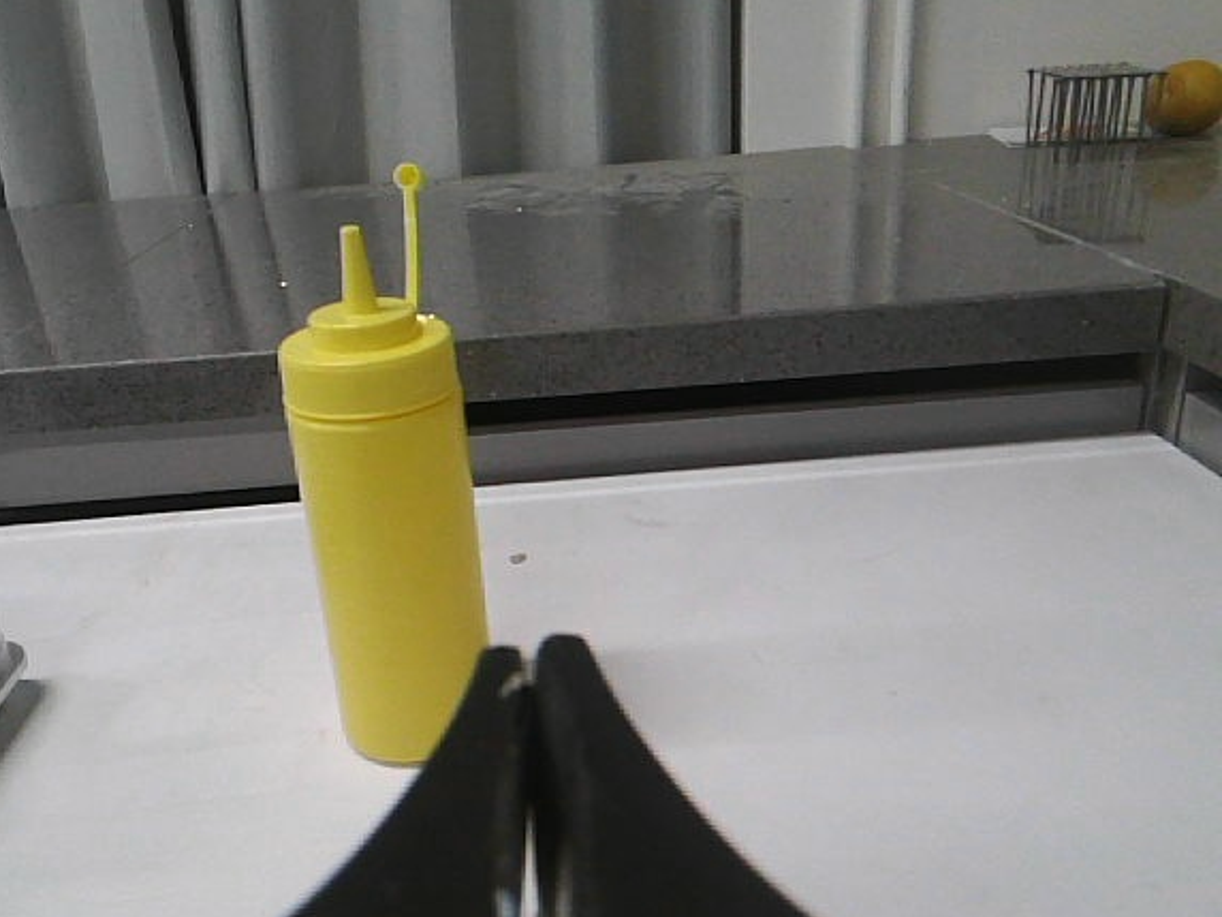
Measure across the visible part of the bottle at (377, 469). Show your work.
True span ≈ 5.9 cm
Edges: (300, 483), (466, 454)
Span in the image = √((466 - 300)² + (483 - 454)²) = 169 px
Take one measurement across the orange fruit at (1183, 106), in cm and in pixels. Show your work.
True span ≈ 6.4 cm
Edges: (1183, 63), (1183, 133)
Span in the image = 133 - 63 = 70 px
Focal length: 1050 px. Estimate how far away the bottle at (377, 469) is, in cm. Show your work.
Distance from the camera = focal length × true span / span in the image = 1050 × 5.9 / 169 = 36.7 cm
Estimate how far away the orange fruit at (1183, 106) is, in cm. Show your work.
Distance from the camera = focal length × true span / span in the image = 1050 × 6.4 / 70 = 96.0 cm
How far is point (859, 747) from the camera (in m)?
0.394
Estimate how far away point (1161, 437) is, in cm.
61.4
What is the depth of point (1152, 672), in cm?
42.0
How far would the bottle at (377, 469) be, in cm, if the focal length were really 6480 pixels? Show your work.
Distance from the camera = focal length × true span / span in the image = 6480 × 5.9 / 169 = 226.2 cm
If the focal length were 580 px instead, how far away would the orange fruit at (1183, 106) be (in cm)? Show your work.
Distance from the camera = focal length × true span / span in the image = 580 × 6.4 / 70 = 53.0 cm
